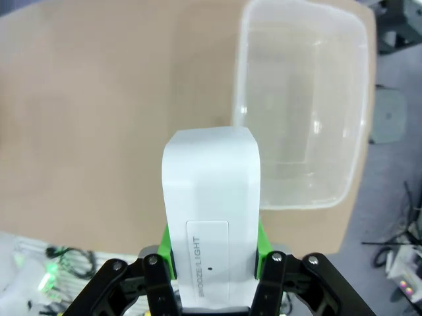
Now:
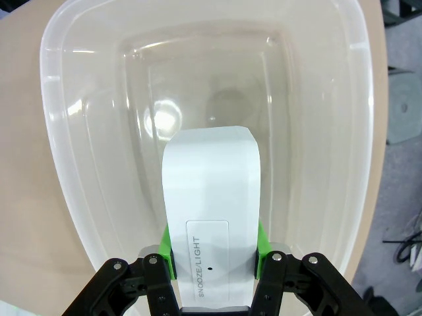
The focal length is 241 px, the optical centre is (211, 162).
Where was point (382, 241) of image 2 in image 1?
[361, 242]
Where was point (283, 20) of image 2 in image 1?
[326, 29]
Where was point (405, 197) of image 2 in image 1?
[384, 203]
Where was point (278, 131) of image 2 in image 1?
[317, 83]
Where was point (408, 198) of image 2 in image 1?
[387, 204]
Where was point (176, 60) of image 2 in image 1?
[272, 37]
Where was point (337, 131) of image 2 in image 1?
[349, 79]
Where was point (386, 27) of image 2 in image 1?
[380, 54]
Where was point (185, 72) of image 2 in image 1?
[276, 44]
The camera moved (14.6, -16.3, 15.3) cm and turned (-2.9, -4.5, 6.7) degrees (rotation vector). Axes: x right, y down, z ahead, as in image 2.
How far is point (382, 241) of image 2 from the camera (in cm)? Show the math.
Same point in image 1: (361, 242)
Lens distortion: too large to triangulate
Estimated depth ≈ 139.1 cm
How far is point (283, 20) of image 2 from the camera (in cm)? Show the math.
Same point in image 1: (326, 29)
Lens distortion: too large to triangulate
Estimated depth ≈ 17.8 cm
